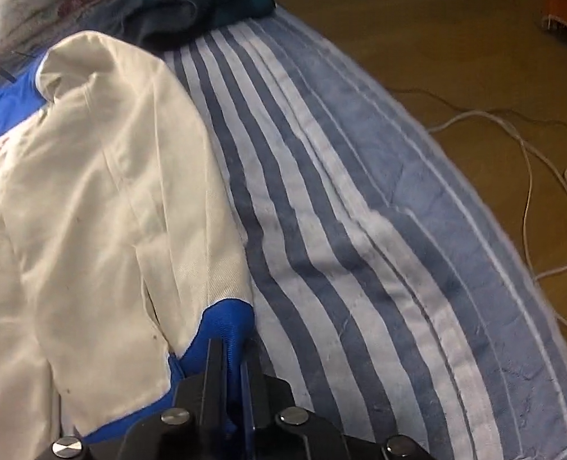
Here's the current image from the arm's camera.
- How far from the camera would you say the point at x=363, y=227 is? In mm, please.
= 181
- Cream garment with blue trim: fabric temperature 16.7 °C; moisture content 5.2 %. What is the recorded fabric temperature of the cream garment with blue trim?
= 16.7 °C
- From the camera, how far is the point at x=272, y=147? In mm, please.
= 227
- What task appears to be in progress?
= Handling or folding a garment
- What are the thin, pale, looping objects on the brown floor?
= Cables or cords
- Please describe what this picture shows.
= A cream garment with bright blue trim lies on a blue and white striped quilted cloth, with a black gripper at the bottom edge and a brown floor with pale cables at the upper right.
